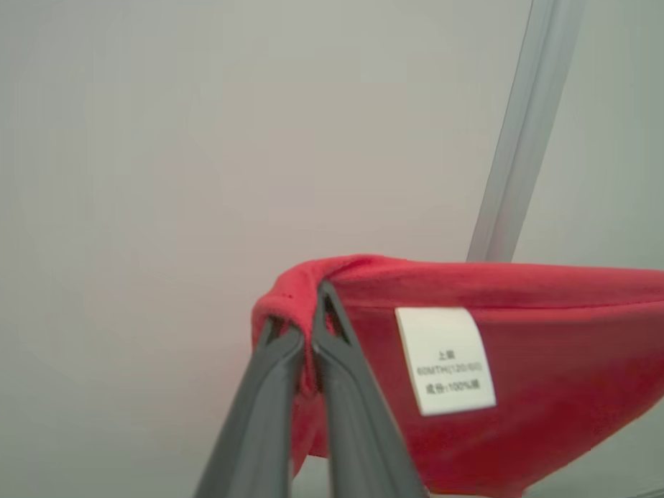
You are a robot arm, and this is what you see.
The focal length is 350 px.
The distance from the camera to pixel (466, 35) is 337 millimetres.
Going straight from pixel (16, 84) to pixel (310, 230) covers 247 millimetres.
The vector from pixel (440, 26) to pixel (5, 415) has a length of 526 millimetres.
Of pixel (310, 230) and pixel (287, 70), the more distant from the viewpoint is pixel (310, 230).
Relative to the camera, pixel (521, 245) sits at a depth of 421 millimetres.
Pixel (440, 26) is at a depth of 326 millimetres.
